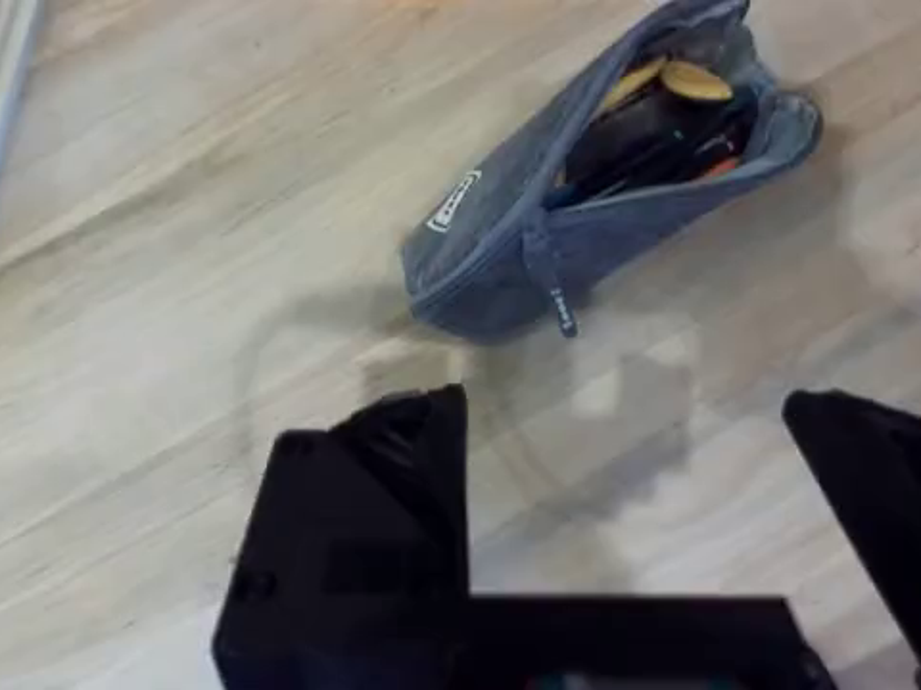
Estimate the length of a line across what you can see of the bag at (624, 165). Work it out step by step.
Physical size ≈ 23.1 cm
Opposite edges: (423, 319), (758, 63)
Size in pixels = √((758 - 423)² + (319 - 63)²) = 422 px
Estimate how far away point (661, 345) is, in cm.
41.8
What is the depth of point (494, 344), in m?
0.413
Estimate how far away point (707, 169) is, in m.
0.395
